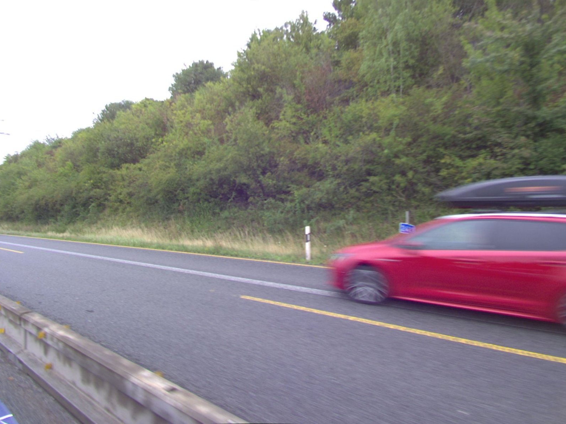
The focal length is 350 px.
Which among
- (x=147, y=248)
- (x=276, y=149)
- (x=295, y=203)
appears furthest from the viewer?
(x=276, y=149)

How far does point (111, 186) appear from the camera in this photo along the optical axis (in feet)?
84.3

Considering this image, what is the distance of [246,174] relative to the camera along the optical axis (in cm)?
1713

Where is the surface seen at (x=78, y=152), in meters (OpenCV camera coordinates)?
(-19.42, -5.47, 32.17)

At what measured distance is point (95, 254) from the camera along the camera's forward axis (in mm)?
12917

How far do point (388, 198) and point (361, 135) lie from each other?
155 inches

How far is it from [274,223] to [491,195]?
7800 millimetres

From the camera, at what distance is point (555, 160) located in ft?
32.5

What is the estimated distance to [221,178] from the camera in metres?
17.6

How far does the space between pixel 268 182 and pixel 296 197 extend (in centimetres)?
144

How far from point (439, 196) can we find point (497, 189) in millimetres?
1592

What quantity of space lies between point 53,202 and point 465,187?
33.2m

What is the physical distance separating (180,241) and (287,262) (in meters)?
7.73

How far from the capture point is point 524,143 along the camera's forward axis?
10422mm

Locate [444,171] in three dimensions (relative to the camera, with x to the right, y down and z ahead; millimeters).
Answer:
(5123, -1260, 11678)

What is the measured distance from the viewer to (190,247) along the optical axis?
14400 mm

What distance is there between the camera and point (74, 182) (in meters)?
26.8

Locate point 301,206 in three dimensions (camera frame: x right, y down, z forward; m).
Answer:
(0.73, -0.20, 14.75)

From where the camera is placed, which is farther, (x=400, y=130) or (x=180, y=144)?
(x=180, y=144)

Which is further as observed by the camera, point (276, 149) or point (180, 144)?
point (180, 144)

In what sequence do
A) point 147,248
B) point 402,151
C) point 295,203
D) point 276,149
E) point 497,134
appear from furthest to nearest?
point 276,149
point 147,248
point 295,203
point 402,151
point 497,134

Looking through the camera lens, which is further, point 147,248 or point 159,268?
point 147,248

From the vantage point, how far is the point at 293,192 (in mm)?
14853
